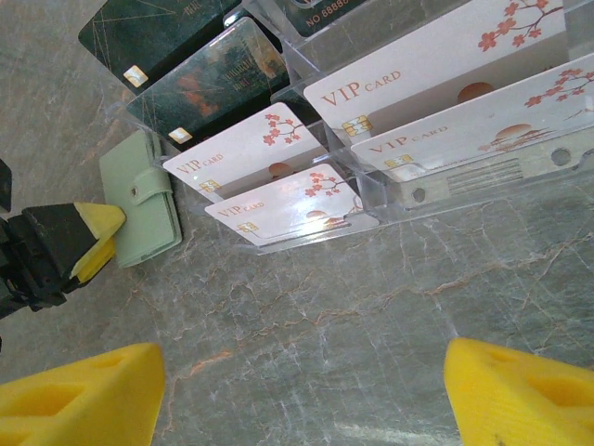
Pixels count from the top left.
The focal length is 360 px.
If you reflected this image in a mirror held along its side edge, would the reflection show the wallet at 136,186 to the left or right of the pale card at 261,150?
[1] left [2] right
2
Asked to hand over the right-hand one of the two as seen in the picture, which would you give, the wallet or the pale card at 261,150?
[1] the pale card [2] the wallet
1
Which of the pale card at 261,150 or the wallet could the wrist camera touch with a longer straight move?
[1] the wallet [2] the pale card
1
